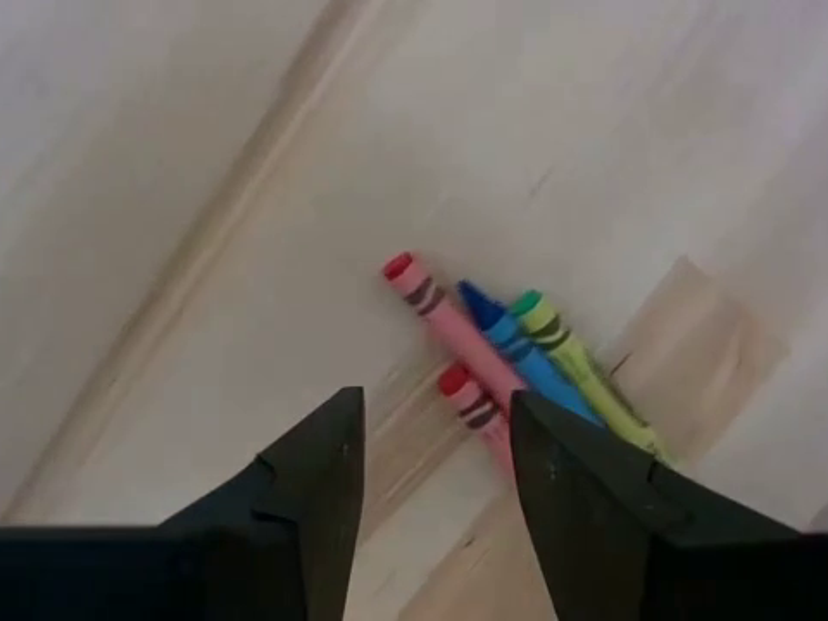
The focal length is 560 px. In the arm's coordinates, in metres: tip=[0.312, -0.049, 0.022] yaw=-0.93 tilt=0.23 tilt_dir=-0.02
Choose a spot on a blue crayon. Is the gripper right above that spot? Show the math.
Blue crayon: at (494, 319)
Going straight down, the gripper lands at: (413, 373)
Gap right in the picture ~ 0.018 m
Gap up in the picture ~ 0.014 m
Picture right, in the arm's axes = (cos(yaw), sin(yaw)) = (cos(-0.93), sin(-0.93)) = (0.598, -0.802)
Picture up, in the arm's axes = (-sin(yaw), cos(yaw)) = (0.802, 0.598)
Move = gap right * picture right + gap up * picture up = 0.018 * (0.598, -0.802) + 0.014 * (0.802, 0.598) = (0.022, -0.006) m
Goal = tip + move = (0.312, -0.049) + (0.022, -0.006) = (0.334, -0.055) m
Distance to move = sqrt(0.022**2 + (-0.006)**2) = 0.023 m
Lined up (within 0.02 m)? 0.023 >= 0.02, so no
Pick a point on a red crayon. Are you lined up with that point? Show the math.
Red crayon: at (478, 411)
Going straight down, the gripper lands at: (413, 373)
Gap right in the picture ~ 0.016 m
Gap up in the picture ~ -0.009 m
Picture right, in the arm's axes = (cos(yaw), sin(yaw)) = (cos(-0.93), sin(-0.93)) = (0.598, -0.802)
Picture up, in the arm's axes = (-sin(yaw), cos(yaw)) = (0.802, 0.598)
Move = gap right * picture right + gap up * picture up = 0.016 * (0.598, -0.802) + (-0.009) * (0.802, 0.598) = (0.002, -0.018) m
Goal = tip + move = (0.312, -0.049) + (0.002, -0.018) = (0.314, -0.067) m
Distance to move = sqrt(0.002**2 + (-0.018)**2) = 0.018 m
Lined up (within 0.02 m)? 0.018 < 0.02, so yes
